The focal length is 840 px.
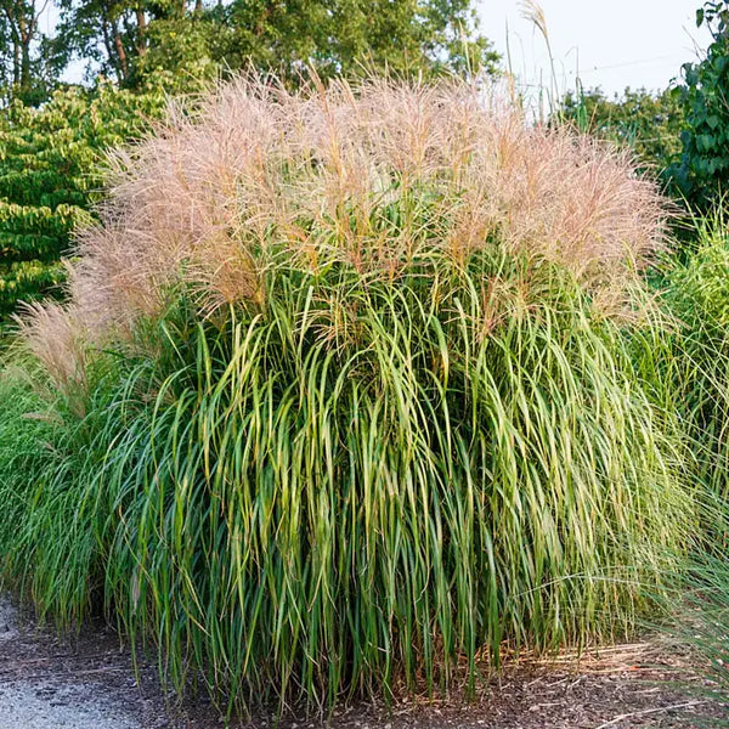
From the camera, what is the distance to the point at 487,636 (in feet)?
8.89

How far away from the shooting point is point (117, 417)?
3.30 metres

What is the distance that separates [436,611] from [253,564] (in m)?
0.61

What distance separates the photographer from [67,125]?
10.2 meters

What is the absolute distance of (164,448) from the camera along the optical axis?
2844mm

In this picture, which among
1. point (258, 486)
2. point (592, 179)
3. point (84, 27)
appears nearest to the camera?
point (258, 486)

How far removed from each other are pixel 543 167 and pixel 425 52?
20.0m

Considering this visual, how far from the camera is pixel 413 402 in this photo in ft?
9.34

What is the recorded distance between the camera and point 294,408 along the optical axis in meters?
2.84

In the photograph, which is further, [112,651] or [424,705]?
[112,651]

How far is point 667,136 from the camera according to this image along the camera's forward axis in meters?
9.09

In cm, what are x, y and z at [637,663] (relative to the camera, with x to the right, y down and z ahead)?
(98, 108, 302)

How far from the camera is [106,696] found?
3184 mm

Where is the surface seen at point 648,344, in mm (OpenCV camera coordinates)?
(1211, -86, 3580)

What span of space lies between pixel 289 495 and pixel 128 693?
1.23m

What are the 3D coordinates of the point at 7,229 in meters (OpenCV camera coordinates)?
(-4.10, -1.56, 9.65)

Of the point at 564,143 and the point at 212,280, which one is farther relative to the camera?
the point at 564,143

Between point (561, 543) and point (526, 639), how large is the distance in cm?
38

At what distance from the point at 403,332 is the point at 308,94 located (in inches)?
57.6

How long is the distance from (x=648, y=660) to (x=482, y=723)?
0.71 m

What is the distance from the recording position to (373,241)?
290 centimetres

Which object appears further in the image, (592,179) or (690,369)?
(690,369)

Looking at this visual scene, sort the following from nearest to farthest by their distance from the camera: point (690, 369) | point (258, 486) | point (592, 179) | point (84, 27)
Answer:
point (258, 486), point (592, 179), point (690, 369), point (84, 27)
